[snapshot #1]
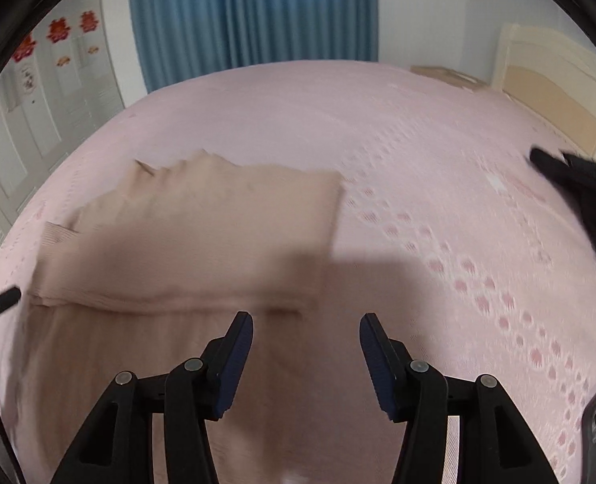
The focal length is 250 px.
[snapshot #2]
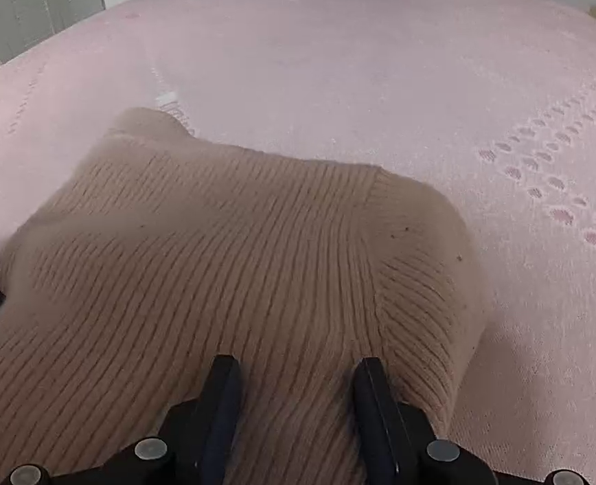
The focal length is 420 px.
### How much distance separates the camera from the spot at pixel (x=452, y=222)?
approximately 15.6 cm

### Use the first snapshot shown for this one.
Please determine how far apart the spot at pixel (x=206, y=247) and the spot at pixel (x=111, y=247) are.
approximately 11.3 cm

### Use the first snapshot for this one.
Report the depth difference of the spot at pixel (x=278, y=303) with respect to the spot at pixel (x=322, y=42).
approximately -120.9 cm

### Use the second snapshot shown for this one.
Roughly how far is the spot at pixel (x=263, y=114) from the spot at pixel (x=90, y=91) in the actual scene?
approximately 25.9 cm

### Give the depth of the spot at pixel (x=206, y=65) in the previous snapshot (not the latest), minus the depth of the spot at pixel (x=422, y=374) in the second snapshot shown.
134.9 cm

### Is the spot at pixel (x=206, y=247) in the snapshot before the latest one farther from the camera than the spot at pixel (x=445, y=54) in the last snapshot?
no

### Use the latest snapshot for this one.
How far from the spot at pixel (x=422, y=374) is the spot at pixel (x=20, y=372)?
approximately 12.3 cm

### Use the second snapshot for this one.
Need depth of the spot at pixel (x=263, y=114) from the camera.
approximately 33.8 cm

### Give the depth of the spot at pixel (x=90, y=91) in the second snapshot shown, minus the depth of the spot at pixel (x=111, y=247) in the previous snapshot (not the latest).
25.2 cm

